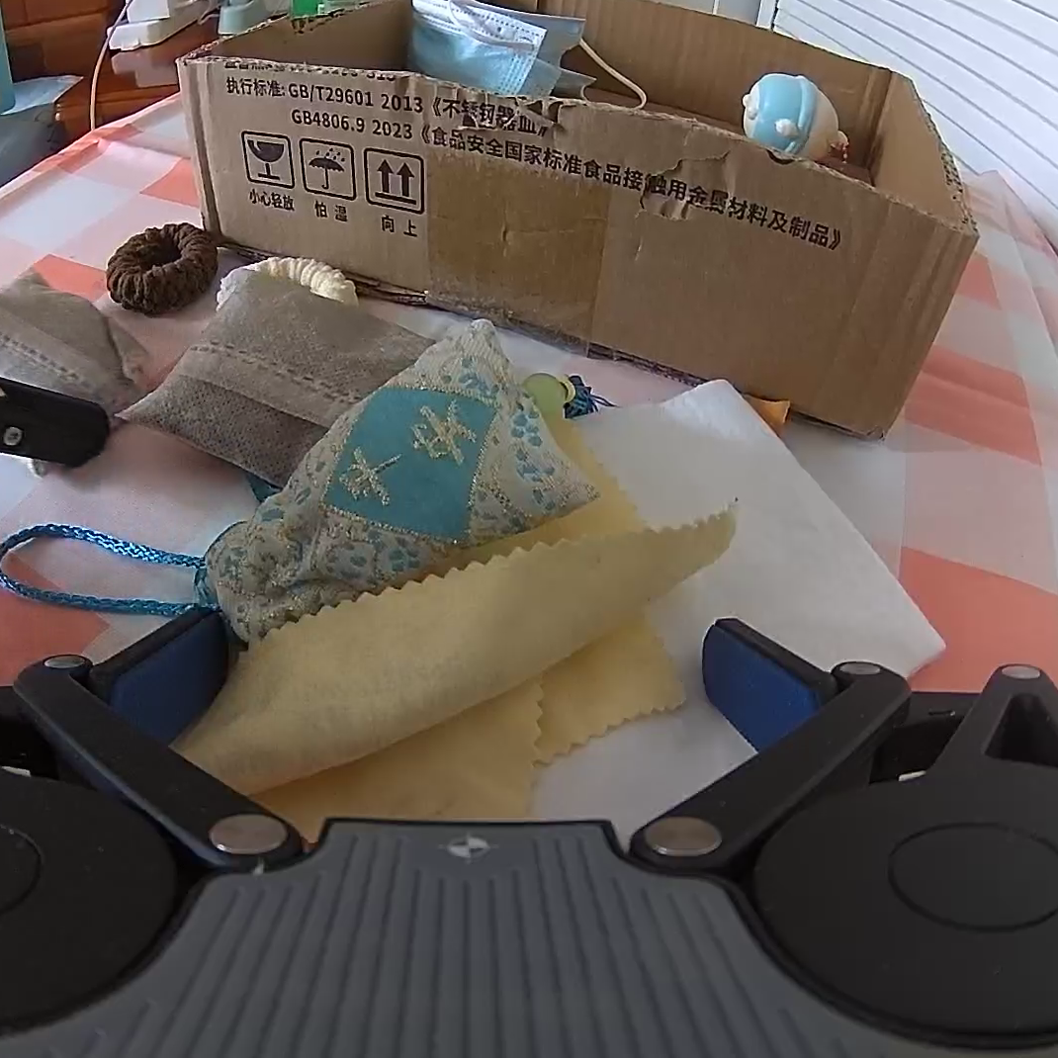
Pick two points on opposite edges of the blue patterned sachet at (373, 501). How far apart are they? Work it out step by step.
True size ~ 3.6 cm
Edge pixels: (328, 430), (422, 578)
Size in the image = sqrt((422 - 328)**2 + (578 - 430)**2) = 175 px
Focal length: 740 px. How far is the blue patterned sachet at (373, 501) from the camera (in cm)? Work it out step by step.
Distance from the camera = focal length * true size / size in the image = 740 * 3.6 / 175 = 15.2 cm
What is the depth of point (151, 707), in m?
0.100
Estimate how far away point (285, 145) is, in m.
0.221
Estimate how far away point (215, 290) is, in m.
0.250
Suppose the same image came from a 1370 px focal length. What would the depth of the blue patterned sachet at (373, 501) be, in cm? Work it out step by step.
Distance from the camera = focal length * true size / size in the image = 1370 * 3.6 / 175 = 28.2 cm
